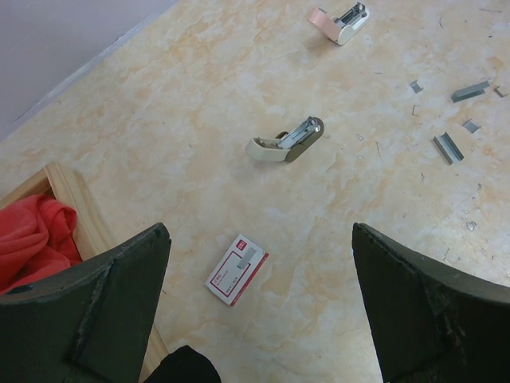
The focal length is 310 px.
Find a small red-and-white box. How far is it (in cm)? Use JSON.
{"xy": [229, 279], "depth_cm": 33.4}
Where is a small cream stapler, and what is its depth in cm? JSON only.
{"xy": [339, 29], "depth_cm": 38.4}
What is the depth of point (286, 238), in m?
0.345
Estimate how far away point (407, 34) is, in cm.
39.2
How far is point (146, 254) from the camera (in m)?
0.119
